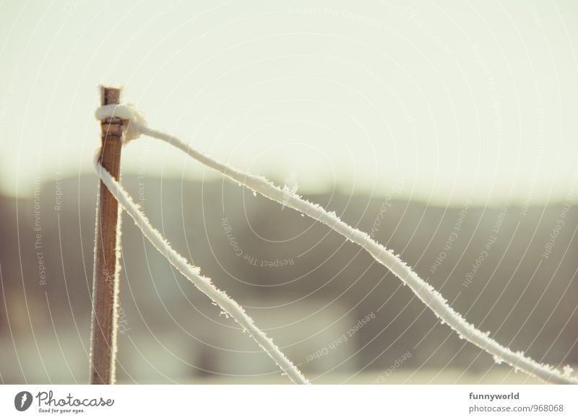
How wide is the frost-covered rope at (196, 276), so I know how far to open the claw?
0.7 cm

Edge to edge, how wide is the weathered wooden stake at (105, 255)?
1.0 cm

